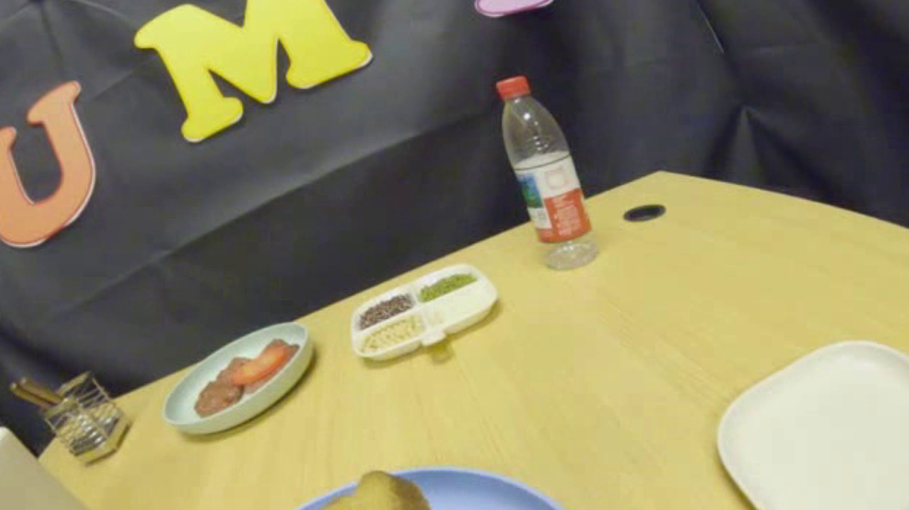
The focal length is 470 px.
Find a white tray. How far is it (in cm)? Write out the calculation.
Position in the image: (454, 309)
Edge pixels: (351, 340), (492, 284)
Span in pixels = √((492 - 351)² + (340 - 284)²) = 152 px
Physical span ≈ 17.1 cm
Distance from the camera = focal length × physical span / span in pixels = 470 × 17.1 / 152 = 52.9 cm
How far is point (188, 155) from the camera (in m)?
0.70
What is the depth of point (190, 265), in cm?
76.4
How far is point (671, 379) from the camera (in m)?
0.28
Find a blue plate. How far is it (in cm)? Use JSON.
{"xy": [486, 503], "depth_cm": 22.0}
